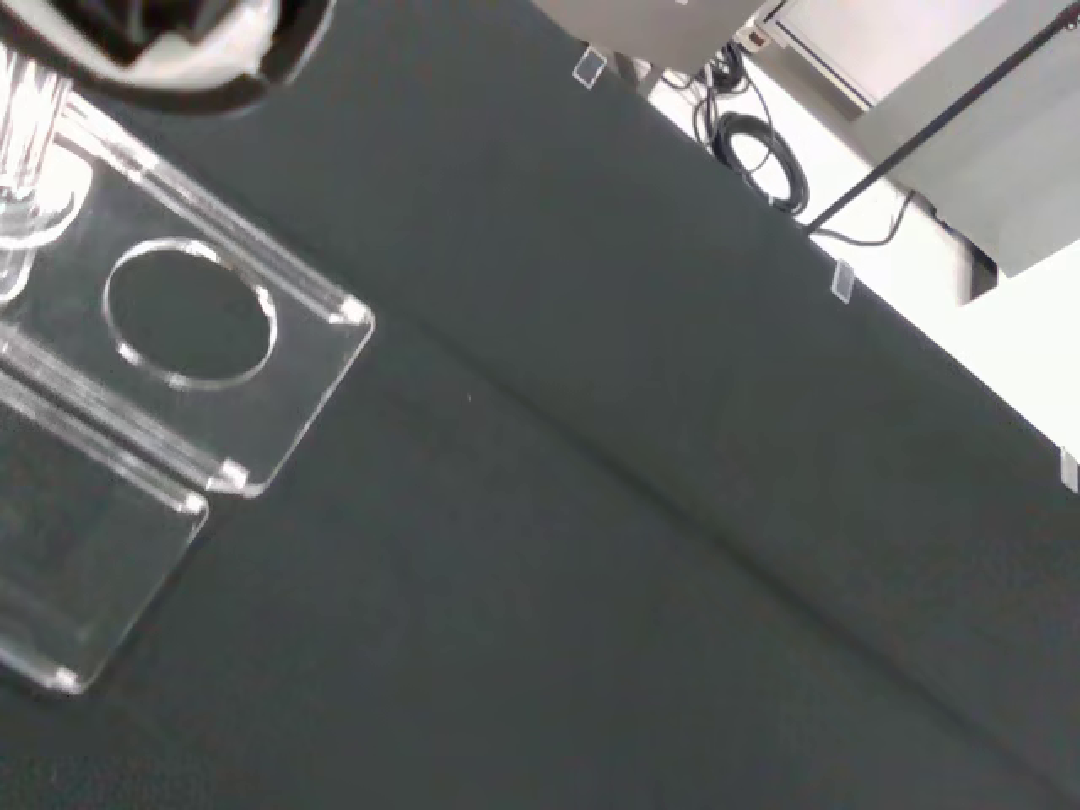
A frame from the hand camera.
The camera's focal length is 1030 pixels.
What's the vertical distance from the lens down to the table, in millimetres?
427
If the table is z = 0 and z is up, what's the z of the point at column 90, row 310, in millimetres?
186
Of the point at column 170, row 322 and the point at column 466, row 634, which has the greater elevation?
point at column 170, row 322
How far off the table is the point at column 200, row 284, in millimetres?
190
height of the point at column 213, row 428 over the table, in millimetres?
187
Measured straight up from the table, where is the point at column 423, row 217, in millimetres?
0
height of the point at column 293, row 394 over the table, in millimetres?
189
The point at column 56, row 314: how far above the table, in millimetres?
185
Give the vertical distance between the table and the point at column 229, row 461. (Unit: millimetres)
187
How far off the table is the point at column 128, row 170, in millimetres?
191
